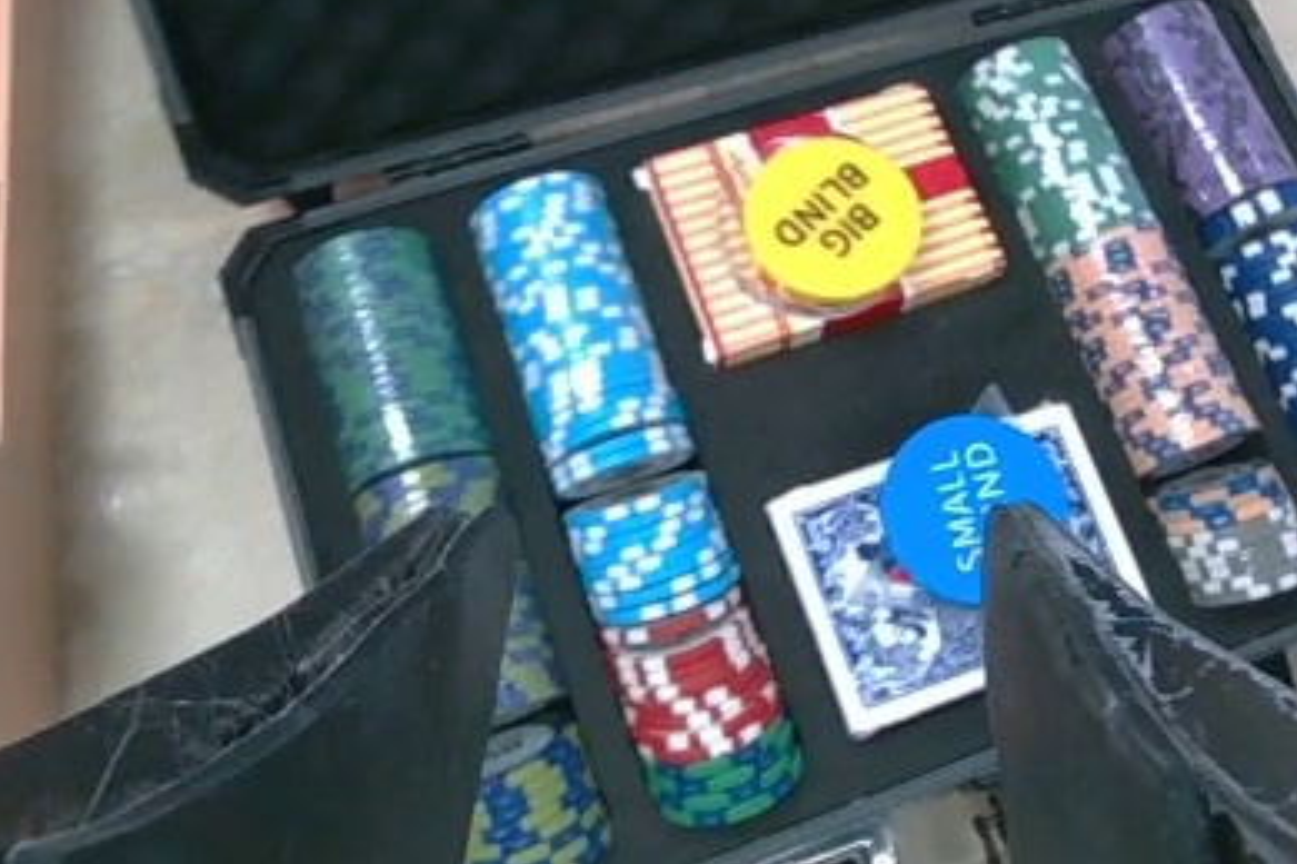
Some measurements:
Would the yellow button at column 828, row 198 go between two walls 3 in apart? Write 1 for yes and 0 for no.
1
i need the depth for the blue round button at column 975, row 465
14.8 in
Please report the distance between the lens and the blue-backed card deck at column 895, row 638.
14.7 in
